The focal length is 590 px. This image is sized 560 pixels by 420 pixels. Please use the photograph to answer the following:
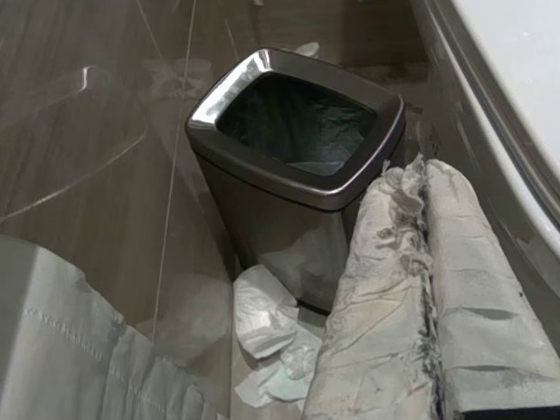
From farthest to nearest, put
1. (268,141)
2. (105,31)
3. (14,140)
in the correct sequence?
(268,141) → (105,31) → (14,140)

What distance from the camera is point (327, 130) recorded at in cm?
78.9

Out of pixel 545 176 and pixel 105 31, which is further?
pixel 105 31

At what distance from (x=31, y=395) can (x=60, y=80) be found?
1.080 feet

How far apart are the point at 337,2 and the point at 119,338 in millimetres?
977

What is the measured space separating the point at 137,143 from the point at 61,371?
41.8cm

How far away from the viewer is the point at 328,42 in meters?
1.19

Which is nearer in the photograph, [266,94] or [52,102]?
[52,102]

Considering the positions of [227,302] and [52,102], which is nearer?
[52,102]

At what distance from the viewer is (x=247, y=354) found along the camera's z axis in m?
0.83

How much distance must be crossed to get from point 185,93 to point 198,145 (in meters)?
0.14

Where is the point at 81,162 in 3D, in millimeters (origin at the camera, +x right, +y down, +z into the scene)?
(-155, -37, 488)

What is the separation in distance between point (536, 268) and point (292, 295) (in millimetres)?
483

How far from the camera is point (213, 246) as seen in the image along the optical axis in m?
0.84

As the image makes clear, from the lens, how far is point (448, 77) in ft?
1.81

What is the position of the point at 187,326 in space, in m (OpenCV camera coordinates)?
(-0.102, 0.131, 0.674)

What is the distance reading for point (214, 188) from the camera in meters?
0.77

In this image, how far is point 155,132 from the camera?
0.68 metres

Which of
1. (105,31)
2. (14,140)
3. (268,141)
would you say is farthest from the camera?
(268,141)

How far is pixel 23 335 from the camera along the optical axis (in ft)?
0.68

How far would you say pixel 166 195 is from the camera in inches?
26.82

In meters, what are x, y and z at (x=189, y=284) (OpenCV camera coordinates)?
(-0.105, 0.089, 0.709)

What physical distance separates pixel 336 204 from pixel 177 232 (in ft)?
0.64
